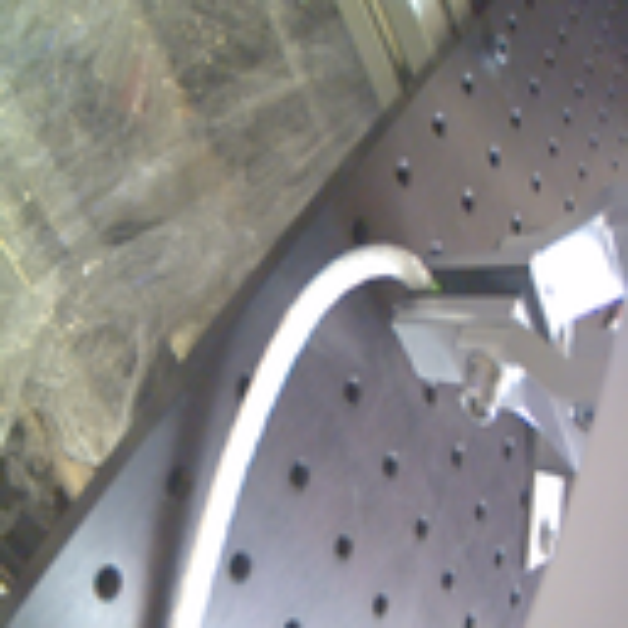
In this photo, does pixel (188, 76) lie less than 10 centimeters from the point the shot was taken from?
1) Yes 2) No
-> 2
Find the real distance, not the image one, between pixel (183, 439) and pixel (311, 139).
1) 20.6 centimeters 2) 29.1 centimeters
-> 1
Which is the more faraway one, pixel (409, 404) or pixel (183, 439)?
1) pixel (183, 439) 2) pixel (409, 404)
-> 2
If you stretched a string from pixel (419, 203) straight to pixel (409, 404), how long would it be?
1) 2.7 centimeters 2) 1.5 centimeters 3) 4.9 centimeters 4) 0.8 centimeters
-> 3
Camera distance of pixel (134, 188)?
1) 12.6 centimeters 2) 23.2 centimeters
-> 2
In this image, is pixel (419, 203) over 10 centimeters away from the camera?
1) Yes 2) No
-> 1
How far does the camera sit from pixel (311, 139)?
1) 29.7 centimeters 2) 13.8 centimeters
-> 1
